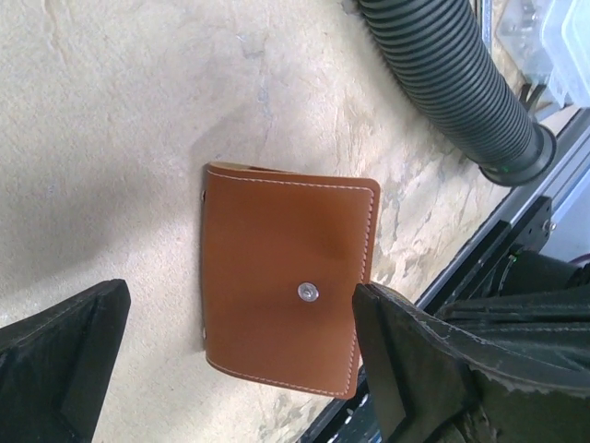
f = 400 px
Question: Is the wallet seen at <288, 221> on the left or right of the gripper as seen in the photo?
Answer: Right.

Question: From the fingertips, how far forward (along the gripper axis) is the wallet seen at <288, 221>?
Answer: Roughly 3.2 cm.

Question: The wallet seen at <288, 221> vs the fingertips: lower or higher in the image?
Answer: Higher.

